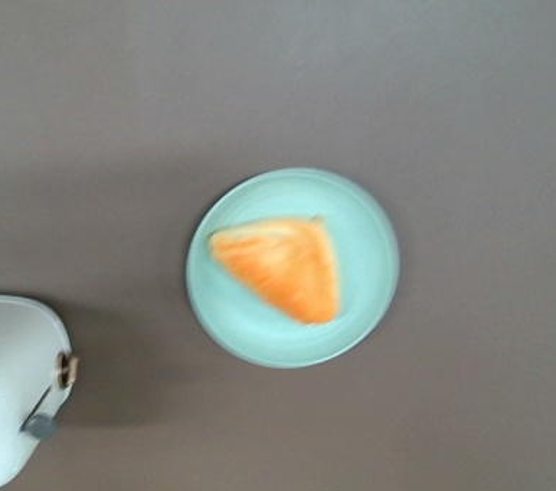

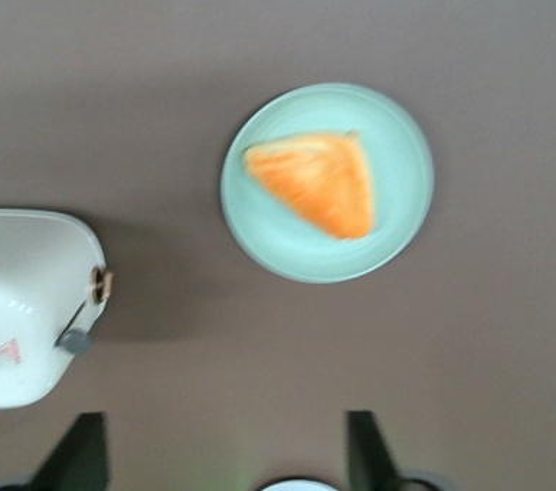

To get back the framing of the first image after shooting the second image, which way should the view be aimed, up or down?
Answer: up
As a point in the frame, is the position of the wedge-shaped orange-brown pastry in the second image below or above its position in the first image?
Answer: above
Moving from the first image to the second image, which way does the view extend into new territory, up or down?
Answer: down
